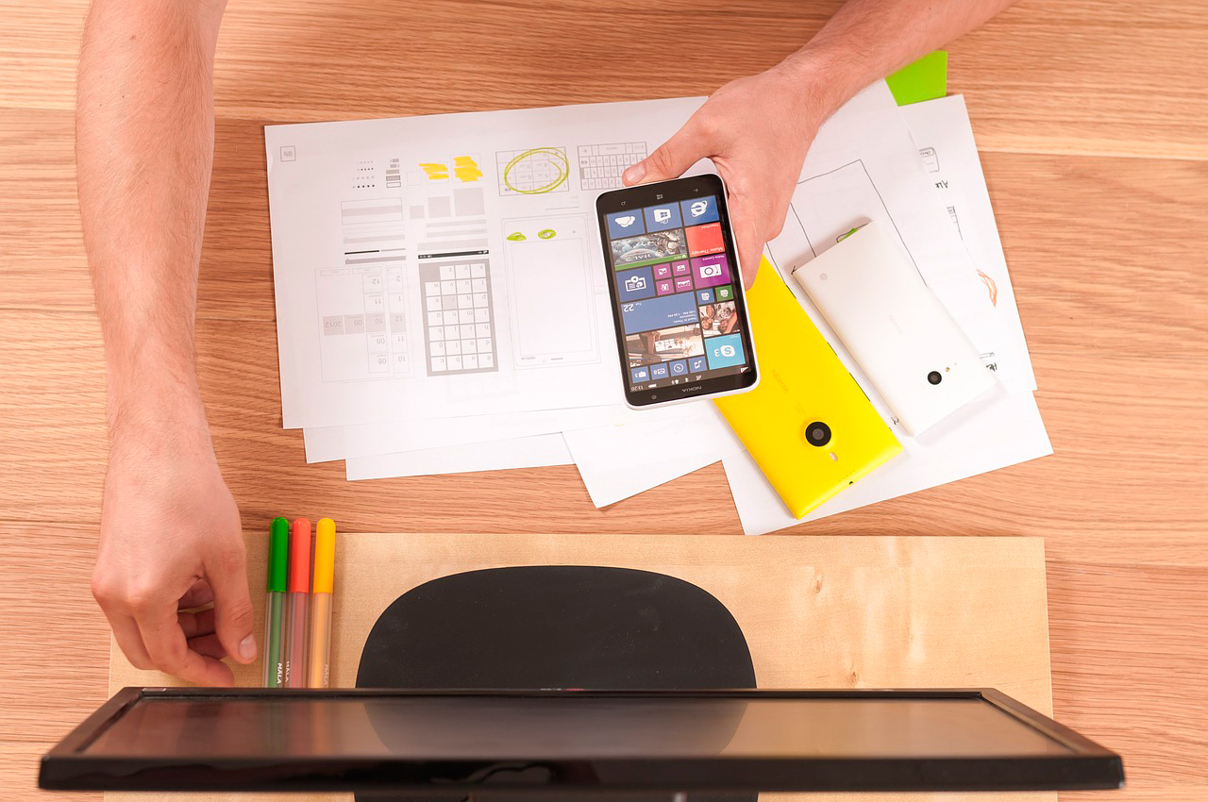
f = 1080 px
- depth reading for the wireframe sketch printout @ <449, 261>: 767 mm.
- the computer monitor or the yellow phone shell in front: The computer monitor.
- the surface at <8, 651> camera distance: 709 mm.
